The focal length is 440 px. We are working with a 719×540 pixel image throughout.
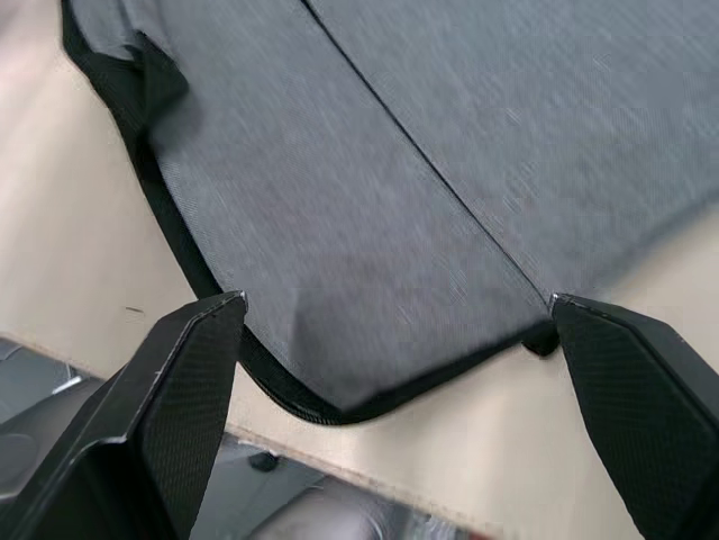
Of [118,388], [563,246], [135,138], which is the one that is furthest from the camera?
[135,138]

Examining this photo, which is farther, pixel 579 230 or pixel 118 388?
pixel 579 230

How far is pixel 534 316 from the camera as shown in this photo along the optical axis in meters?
0.119

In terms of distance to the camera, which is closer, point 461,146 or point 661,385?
point 661,385

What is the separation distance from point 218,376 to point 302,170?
3.07 inches

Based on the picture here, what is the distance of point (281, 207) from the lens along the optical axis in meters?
0.141

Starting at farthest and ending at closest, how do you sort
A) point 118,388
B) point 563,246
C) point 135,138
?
point 135,138 > point 563,246 > point 118,388

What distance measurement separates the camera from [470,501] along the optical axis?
123mm

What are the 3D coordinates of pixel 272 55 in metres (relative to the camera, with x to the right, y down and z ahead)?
(-0.030, -0.076, 0.157)

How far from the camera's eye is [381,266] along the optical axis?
12.9 cm

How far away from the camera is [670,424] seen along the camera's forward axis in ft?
0.210

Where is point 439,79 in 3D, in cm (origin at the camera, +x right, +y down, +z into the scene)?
(2.6, -6.0, 13.8)

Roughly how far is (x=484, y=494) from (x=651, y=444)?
0.212ft

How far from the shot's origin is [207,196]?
0.149 metres

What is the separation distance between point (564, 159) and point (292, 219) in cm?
8.3

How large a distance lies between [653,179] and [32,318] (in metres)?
0.249

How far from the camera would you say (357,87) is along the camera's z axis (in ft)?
0.473

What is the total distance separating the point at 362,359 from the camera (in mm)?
128

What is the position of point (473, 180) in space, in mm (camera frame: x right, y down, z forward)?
(35, -26, 130)

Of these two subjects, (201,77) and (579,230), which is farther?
(201,77)

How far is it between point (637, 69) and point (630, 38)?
0.010 meters

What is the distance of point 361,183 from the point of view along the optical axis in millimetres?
136

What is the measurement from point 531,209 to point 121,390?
110 millimetres
